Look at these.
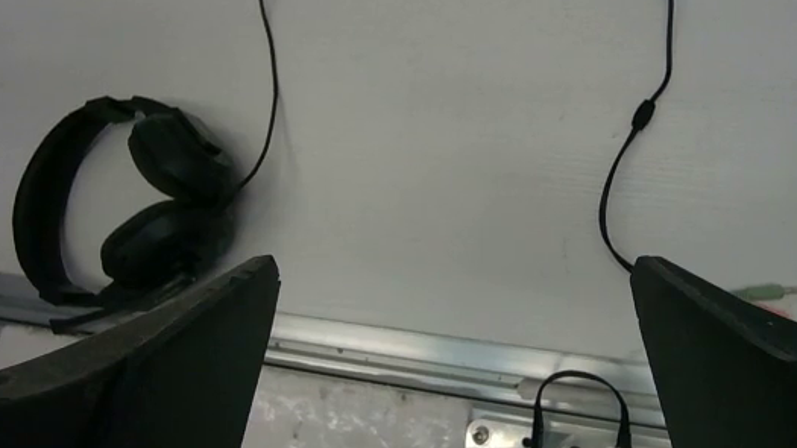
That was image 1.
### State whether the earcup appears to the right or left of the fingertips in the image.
left

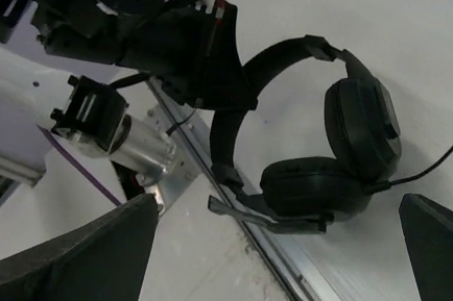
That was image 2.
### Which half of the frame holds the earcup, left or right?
right

